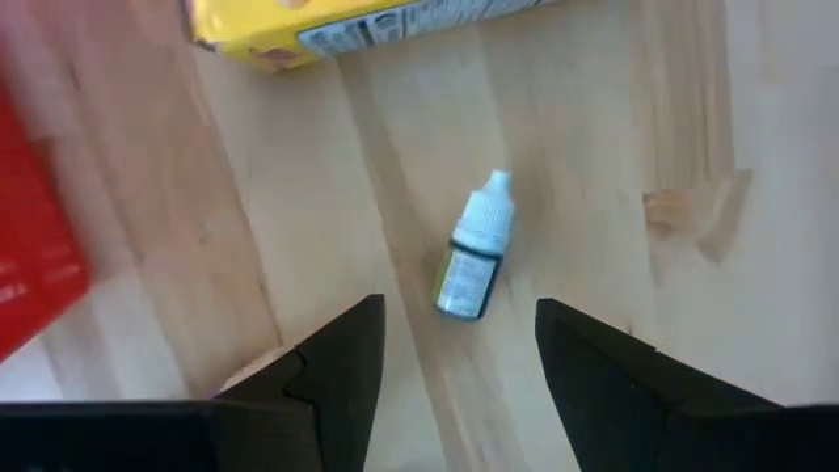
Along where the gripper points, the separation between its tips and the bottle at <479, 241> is 2.8 cm.
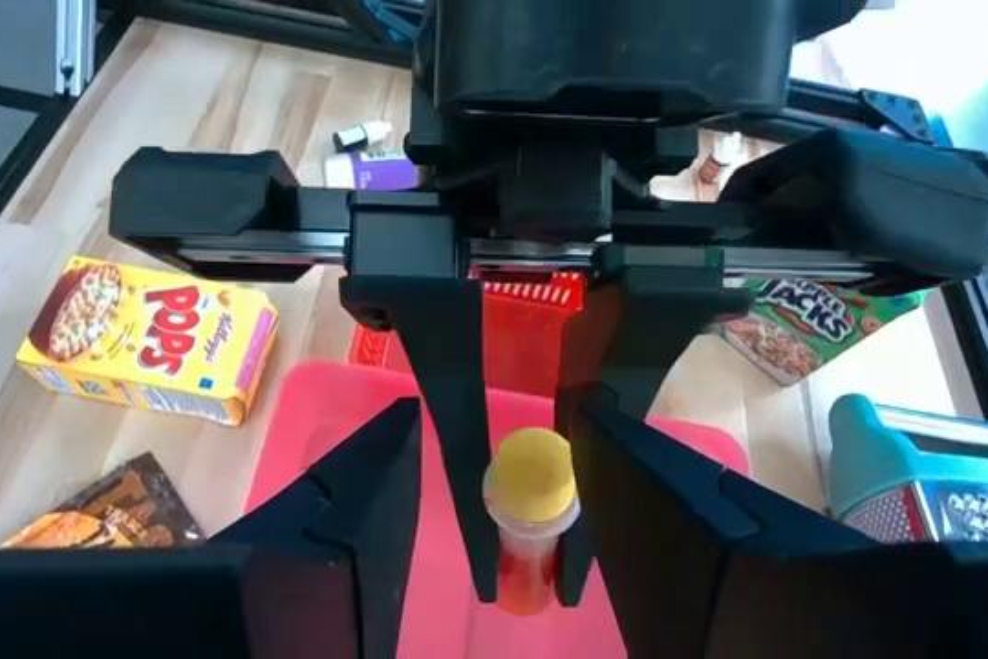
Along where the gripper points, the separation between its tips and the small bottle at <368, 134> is 40.5 cm.
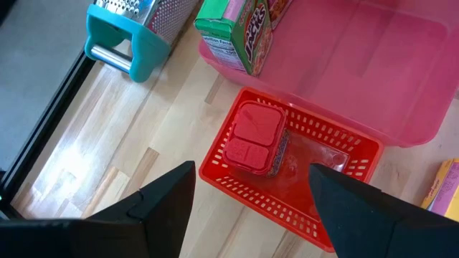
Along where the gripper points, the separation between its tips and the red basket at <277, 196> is 13.8 cm.
